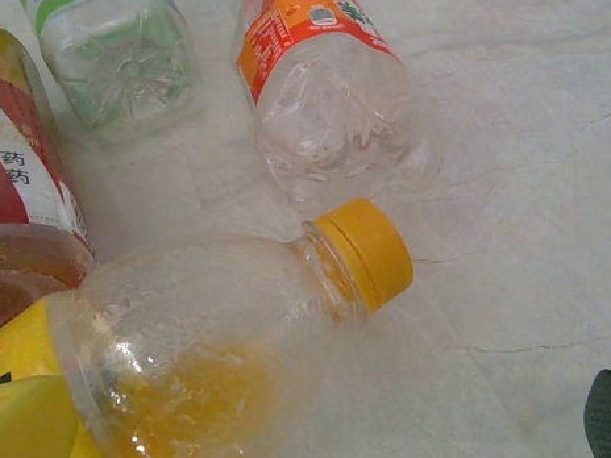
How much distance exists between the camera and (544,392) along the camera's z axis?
14.9 cm

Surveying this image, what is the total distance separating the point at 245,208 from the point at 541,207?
0.112 metres

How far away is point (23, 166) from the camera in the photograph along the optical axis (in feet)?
0.472

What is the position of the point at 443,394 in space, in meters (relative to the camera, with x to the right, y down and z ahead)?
(0.041, 0.049, 0.153)

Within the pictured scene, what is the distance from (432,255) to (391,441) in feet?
0.209

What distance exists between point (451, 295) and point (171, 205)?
0.113m

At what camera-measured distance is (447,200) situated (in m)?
0.194

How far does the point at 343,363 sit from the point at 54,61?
0.519 ft

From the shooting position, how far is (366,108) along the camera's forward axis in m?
0.157

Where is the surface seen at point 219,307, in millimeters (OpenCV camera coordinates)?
(-19, 17, 118)

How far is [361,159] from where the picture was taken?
165 mm

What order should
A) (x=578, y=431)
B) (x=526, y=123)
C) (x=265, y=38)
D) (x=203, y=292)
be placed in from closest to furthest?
1. (x=203, y=292)
2. (x=578, y=431)
3. (x=265, y=38)
4. (x=526, y=123)

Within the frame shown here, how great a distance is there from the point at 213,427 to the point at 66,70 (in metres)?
0.156

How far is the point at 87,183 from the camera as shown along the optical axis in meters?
0.222

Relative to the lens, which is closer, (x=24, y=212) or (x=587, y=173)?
(x=24, y=212)

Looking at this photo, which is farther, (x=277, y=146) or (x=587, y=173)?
(x=587, y=173)

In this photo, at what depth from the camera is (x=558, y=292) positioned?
16.7 centimetres

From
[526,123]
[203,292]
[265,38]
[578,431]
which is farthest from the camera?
[526,123]

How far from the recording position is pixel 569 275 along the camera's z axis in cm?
17.0

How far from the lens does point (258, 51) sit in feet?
0.612

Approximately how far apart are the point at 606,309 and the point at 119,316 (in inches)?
5.67

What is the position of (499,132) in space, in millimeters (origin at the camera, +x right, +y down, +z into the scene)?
(81, -40, 211)

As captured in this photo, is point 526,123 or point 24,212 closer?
point 24,212
